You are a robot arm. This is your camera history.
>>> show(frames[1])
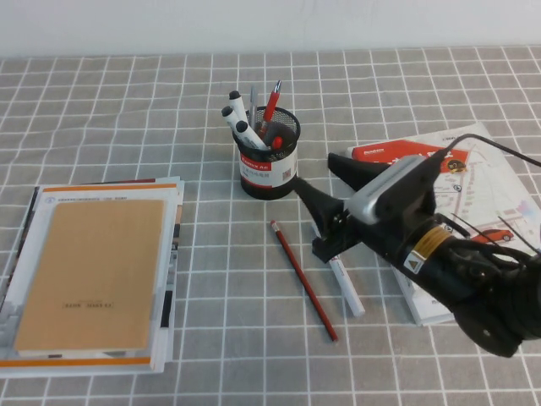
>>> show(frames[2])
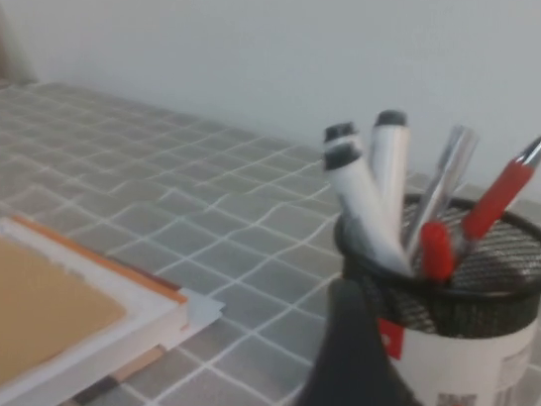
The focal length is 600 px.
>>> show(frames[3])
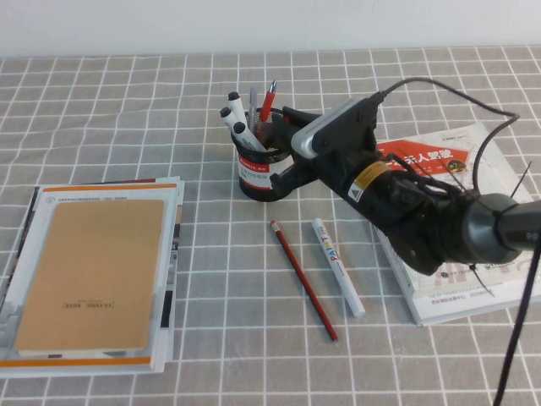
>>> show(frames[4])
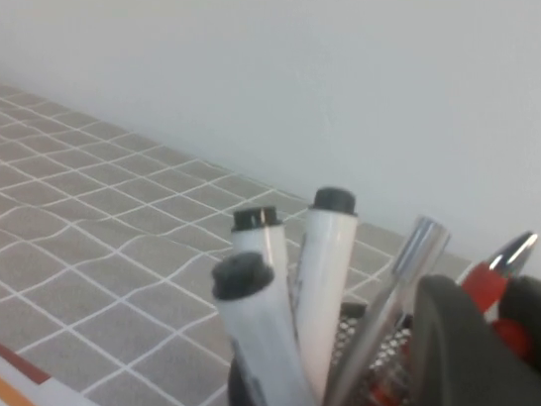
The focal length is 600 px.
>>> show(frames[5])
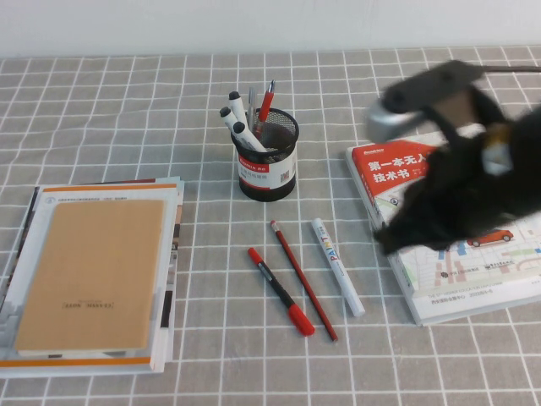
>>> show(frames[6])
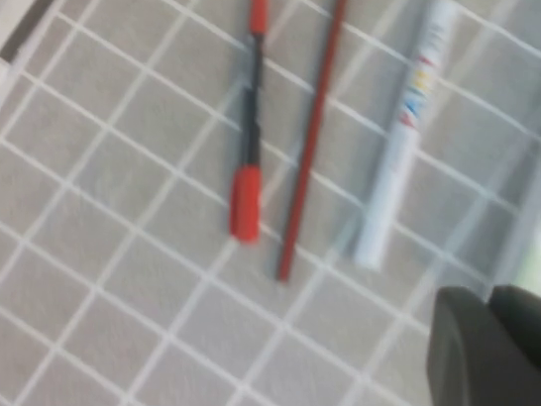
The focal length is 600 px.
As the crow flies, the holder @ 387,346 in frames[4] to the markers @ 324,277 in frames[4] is 4.2 cm.
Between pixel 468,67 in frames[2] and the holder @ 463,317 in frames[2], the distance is 37.7 cm.
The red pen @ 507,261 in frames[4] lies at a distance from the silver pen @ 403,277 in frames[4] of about 4.4 cm.
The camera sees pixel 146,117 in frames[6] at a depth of 33.0 cm.
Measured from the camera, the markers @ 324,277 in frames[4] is 18.3 cm away.
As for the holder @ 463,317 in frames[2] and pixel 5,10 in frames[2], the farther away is pixel 5,10 in frames[2].
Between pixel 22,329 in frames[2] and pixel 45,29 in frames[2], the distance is 76.9 cm.
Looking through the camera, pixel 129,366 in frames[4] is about 31.5 cm away.
